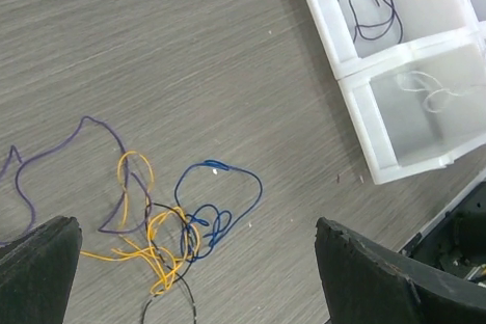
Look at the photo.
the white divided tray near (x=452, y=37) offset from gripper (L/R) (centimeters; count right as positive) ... +27.8
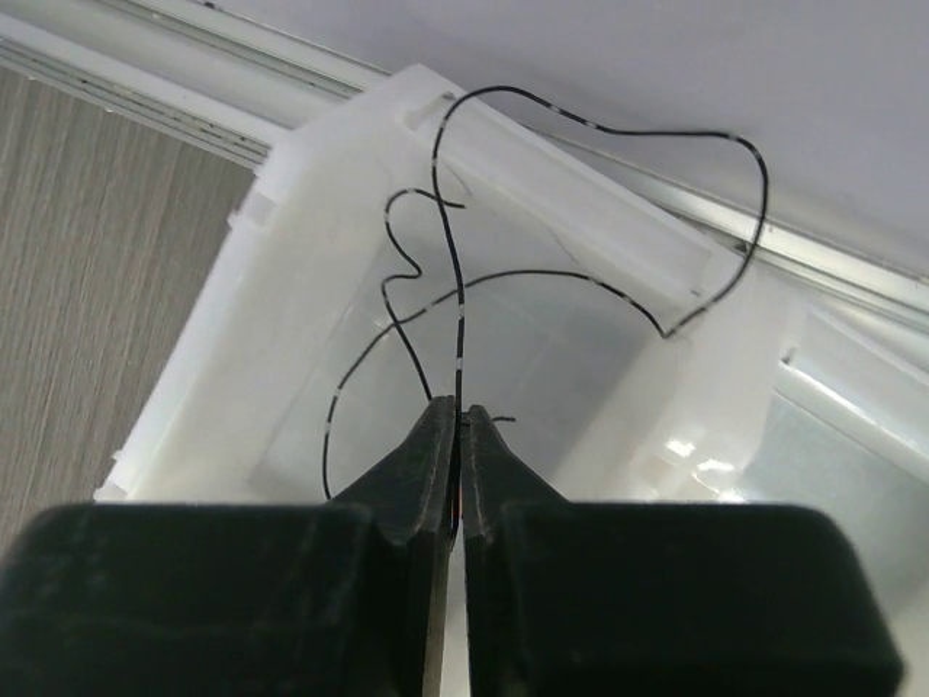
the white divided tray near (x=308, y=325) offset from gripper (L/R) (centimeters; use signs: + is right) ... -5.1
